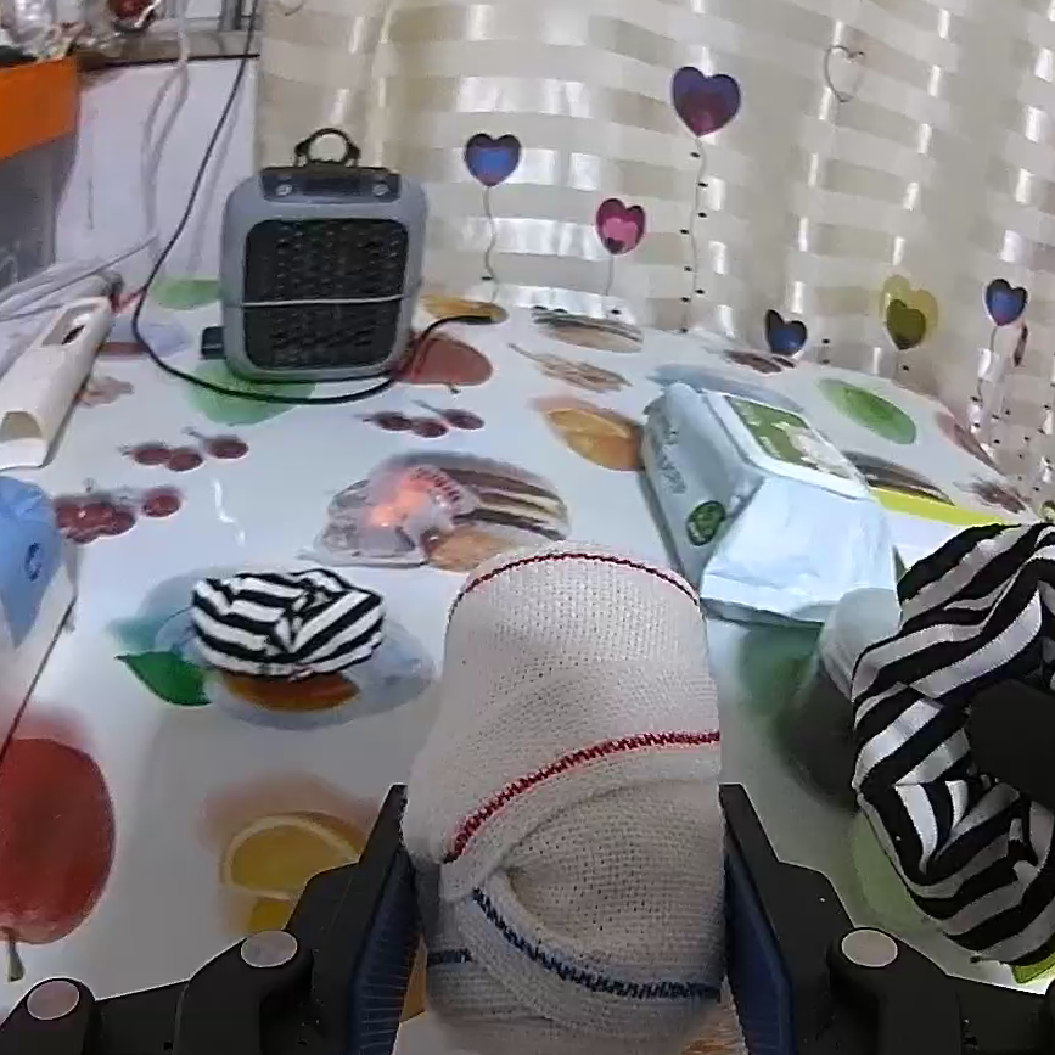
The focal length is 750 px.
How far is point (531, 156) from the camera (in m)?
0.527
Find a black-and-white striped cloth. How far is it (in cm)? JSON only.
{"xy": [262, 622], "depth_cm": 24.7}
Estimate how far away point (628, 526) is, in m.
0.379
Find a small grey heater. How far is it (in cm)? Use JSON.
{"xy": [323, 237], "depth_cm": 36.0}
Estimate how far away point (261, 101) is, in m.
0.473
